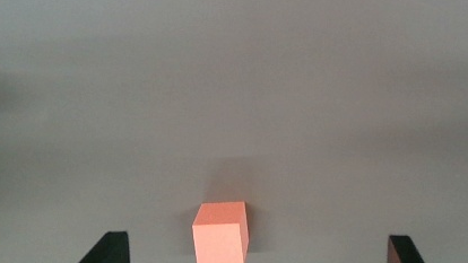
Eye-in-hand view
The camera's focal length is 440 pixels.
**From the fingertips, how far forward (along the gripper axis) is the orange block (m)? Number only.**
0.374

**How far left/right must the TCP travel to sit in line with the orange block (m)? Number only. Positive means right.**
-0.073

